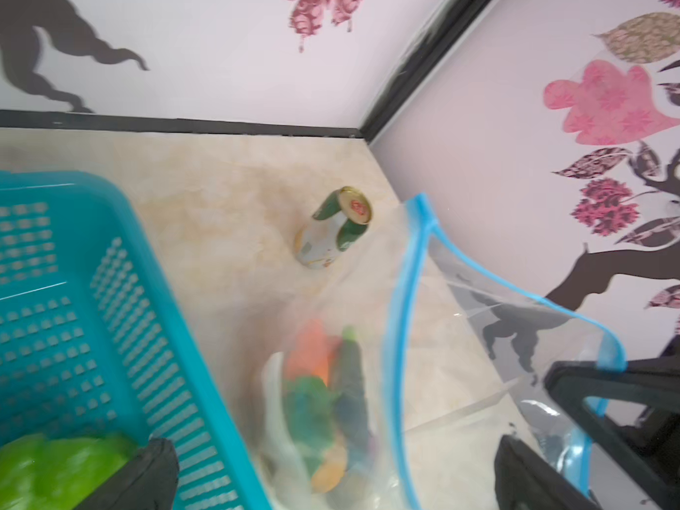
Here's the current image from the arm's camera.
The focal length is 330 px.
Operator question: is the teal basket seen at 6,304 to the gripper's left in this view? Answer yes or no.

Yes

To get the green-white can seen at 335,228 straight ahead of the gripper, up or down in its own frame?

Down

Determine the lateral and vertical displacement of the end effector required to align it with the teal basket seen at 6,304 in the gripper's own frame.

26.9 centimeters to the left and 6.1 centimeters down

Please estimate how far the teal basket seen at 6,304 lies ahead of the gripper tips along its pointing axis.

17.7 centimeters

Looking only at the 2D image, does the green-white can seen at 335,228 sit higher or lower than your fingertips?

Higher

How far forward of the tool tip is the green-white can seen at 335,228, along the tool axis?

32.6 centimeters

